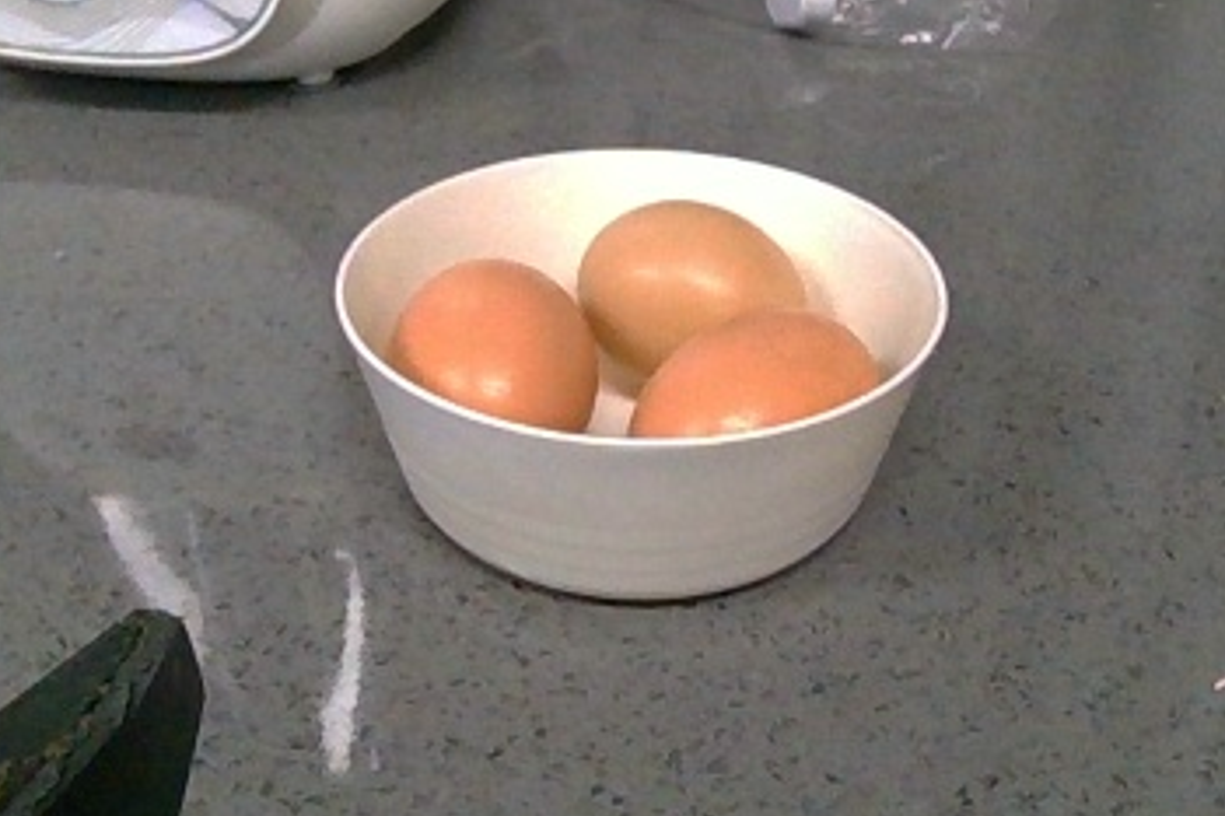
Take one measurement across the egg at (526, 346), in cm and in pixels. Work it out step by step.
True size ≈ 3.9 cm
Edges: (408, 307), (598, 370)
Size in the image = sqrt((598 - 408)^2 + (370 - 307)^2) = 200 px
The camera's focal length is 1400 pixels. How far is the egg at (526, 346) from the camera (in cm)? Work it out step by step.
Distance from the camera = focal length * true size / size in the image = 1400 * 3.9 / 200 = 27.3 cm
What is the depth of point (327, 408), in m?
0.32
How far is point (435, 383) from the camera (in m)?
0.26
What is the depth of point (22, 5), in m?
0.44
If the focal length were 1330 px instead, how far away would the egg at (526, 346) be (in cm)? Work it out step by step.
Distance from the camera = focal length * true size / size in the image = 1330 * 3.9 / 200 = 25.9 cm
